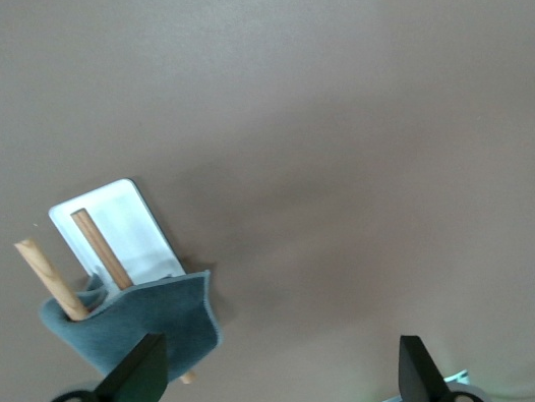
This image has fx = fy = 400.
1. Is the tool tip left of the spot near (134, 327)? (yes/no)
no
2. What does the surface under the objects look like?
It is a plain, smooth, grey-brown surface with a slight sheen.
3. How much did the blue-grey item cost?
Can't tell from the photo.
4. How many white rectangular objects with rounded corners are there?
There is one white rectangular object with rounded corners.
